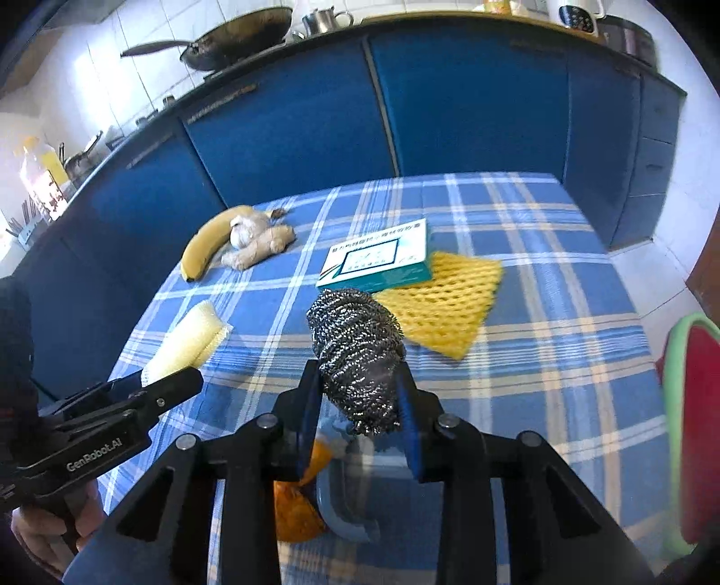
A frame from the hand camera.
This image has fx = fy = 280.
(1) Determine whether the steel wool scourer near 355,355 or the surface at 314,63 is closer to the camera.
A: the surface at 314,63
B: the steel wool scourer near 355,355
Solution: B: the steel wool scourer near 355,355
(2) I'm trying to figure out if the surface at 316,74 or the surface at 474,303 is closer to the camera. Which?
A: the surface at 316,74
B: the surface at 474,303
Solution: B: the surface at 474,303
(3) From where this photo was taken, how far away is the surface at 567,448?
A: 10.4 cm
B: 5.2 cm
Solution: A: 10.4 cm
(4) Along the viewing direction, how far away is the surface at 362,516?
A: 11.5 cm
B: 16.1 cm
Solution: A: 11.5 cm
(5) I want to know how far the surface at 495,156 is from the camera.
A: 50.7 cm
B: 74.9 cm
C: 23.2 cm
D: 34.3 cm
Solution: A: 50.7 cm
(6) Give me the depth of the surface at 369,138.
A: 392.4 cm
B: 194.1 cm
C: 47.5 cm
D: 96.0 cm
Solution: C: 47.5 cm
